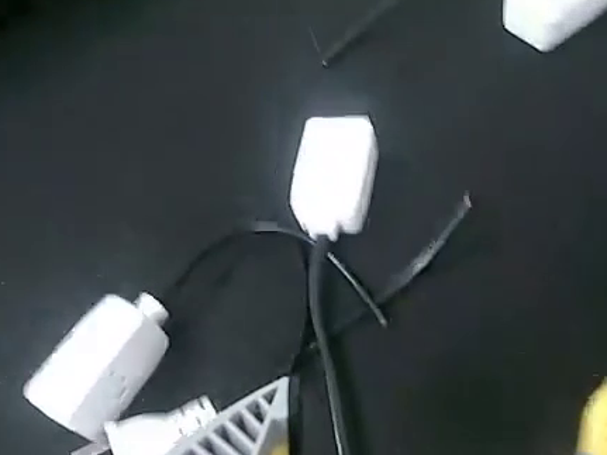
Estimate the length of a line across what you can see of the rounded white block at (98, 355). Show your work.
Physical size ≈ 3.2 cm
Opposite edges: (69, 332), (139, 388)
Size in pixels = √((139 − 69)² + (388 − 332)²) = 90 px
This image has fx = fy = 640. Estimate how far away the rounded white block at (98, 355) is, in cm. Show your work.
Depth = focal length × physical size ÷ size in pixels = 640 × 3.2 ÷ 90 = 22.8 cm
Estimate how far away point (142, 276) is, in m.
0.256
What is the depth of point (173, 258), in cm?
25.7
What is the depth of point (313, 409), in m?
0.222
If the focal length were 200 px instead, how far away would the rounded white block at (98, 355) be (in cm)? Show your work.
Depth = focal length × physical size ÷ size in pixels = 200 × 3.2 ÷ 90 = 7.1 cm
